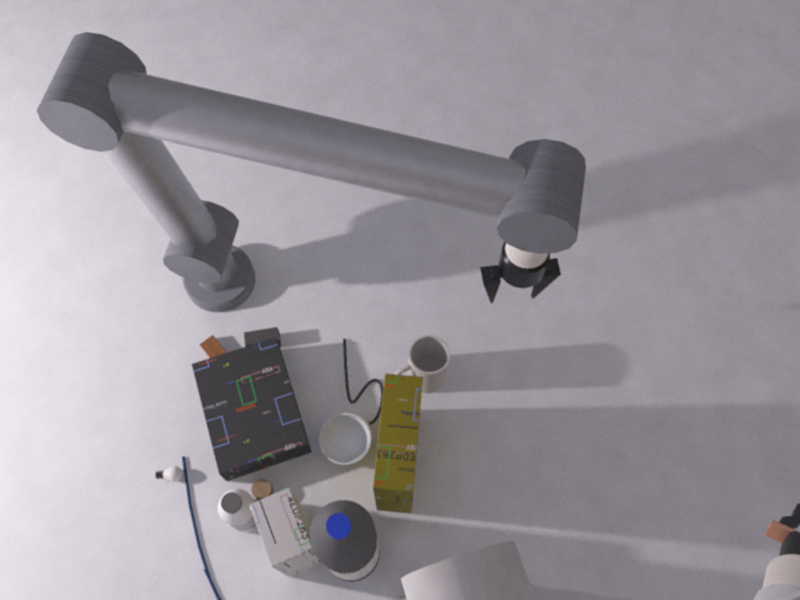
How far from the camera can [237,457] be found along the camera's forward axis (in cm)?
121.8

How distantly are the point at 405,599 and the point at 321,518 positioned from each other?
15.6cm

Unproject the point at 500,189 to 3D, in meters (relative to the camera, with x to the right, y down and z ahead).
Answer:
(0.121, -0.133, 0.910)

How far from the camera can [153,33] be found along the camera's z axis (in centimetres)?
166.4

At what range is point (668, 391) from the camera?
1.326 metres

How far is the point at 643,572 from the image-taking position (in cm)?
120.2

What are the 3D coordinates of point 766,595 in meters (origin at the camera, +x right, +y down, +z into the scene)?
(0.385, 0.310, 0.795)

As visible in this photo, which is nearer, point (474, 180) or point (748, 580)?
point (474, 180)

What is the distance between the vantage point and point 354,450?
1279 millimetres

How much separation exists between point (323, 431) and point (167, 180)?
0.482 meters

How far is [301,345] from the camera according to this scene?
136.1 cm

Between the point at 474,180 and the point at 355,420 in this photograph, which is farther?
the point at 355,420

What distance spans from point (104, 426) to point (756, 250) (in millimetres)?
1234

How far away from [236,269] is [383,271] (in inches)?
10.63

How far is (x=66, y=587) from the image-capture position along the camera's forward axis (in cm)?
119.3

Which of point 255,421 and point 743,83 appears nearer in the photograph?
point 255,421

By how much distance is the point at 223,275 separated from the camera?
132.6 cm
